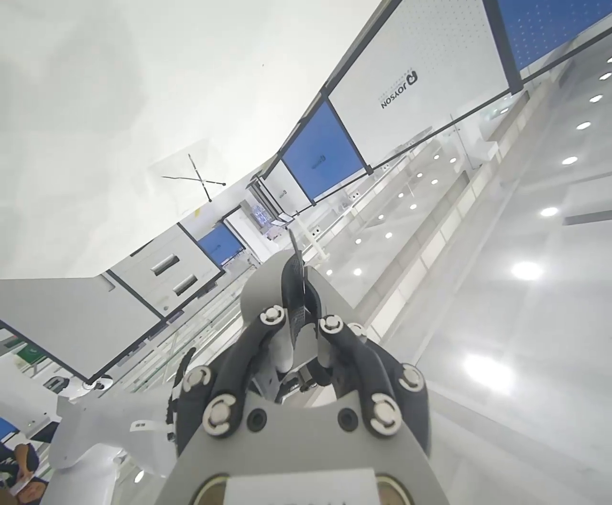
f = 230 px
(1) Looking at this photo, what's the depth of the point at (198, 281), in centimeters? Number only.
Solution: 109.5
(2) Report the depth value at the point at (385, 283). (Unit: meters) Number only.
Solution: 4.654
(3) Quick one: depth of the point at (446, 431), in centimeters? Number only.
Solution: 291.4
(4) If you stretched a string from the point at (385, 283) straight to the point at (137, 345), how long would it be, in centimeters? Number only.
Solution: 444.6
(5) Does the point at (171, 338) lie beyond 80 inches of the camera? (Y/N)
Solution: Y
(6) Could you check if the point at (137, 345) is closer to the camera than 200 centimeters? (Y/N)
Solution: Y
